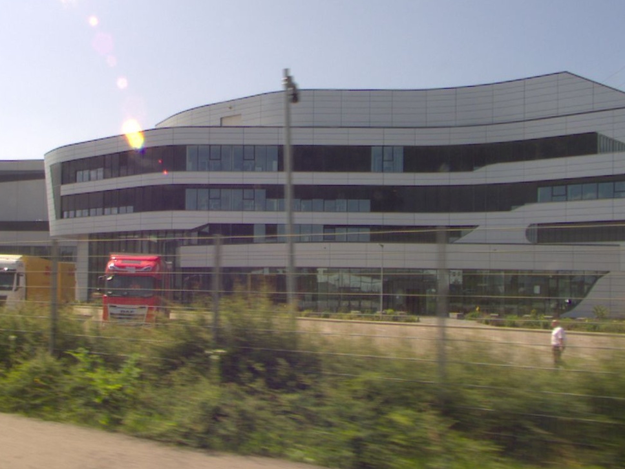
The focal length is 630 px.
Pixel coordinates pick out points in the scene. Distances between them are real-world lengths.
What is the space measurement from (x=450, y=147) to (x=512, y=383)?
6531 centimetres

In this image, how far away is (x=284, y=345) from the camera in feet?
22.9

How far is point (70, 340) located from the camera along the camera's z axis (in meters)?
8.06

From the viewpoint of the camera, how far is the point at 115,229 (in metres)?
69.6

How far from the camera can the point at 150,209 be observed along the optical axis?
221 feet

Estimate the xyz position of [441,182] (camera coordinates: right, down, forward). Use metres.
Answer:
(12.94, -5.09, 69.19)

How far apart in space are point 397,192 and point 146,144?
2734 cm

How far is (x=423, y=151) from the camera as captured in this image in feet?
229

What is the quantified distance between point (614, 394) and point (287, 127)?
583 cm

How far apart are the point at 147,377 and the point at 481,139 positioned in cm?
6558

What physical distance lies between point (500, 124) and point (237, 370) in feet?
214

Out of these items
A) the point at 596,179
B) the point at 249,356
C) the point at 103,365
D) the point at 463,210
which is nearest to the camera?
the point at 249,356

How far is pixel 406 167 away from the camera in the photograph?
6949 cm

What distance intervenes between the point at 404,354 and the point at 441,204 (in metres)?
63.8

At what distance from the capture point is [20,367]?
8.16m

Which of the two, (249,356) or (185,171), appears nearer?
(249,356)

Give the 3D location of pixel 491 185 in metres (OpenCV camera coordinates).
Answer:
(17.68, -4.70, 68.49)

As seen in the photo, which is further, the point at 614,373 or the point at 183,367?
the point at 183,367

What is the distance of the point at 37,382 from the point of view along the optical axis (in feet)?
23.2

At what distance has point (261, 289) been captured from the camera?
23.2 ft

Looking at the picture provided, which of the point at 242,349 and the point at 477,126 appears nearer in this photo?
the point at 242,349

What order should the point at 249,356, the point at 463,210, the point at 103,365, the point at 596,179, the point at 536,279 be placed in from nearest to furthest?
the point at 536,279, the point at 249,356, the point at 103,365, the point at 596,179, the point at 463,210

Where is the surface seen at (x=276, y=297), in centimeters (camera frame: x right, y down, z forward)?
(-40, 66, 696)
